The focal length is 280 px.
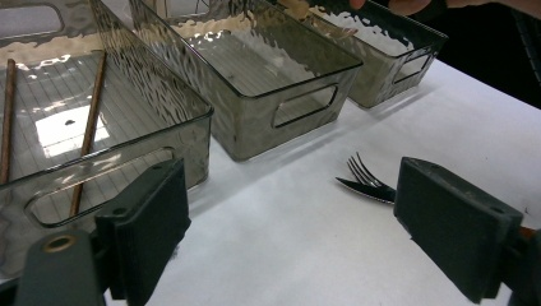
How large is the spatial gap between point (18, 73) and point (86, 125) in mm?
122

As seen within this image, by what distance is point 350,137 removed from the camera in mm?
318

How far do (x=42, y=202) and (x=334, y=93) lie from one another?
0.27 metres

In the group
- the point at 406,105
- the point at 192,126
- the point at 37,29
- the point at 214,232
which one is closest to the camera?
the point at 192,126

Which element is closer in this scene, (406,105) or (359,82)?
(359,82)

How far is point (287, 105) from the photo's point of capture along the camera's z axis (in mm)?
338

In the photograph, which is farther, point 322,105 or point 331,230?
point 322,105

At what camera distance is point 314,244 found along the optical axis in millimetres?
217

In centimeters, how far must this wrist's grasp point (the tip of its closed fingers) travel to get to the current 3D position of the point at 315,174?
16.1

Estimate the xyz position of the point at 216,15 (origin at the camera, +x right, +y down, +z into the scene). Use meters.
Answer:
(-0.083, -0.214, 0.430)

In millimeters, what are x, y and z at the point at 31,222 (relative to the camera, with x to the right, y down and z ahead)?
(-130, 38, 150)

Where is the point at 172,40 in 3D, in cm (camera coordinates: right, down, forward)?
(-9.7, -11.3, 27.6)

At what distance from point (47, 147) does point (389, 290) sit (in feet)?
0.99

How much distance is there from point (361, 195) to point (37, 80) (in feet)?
1.18

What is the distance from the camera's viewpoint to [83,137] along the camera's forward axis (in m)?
0.25

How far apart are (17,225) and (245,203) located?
0.472 feet

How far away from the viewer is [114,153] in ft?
0.51

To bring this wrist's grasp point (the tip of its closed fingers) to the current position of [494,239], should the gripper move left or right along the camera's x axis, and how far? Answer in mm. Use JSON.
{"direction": "right", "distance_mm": 40}

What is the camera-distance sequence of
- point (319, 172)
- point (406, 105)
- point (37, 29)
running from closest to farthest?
point (319, 172) < point (37, 29) < point (406, 105)

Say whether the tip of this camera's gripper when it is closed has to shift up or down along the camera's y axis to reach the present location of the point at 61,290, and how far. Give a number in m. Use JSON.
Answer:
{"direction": "down", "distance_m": 0.017}

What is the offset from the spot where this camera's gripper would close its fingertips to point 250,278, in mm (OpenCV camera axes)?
(-24, 81, 79)

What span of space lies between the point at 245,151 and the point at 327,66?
0.15 metres

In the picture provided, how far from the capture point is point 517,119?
41.8 cm

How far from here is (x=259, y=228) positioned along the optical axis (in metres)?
0.22

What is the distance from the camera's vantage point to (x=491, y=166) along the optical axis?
32.4cm

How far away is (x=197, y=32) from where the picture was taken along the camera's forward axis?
426mm

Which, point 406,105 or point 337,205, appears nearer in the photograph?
point 337,205
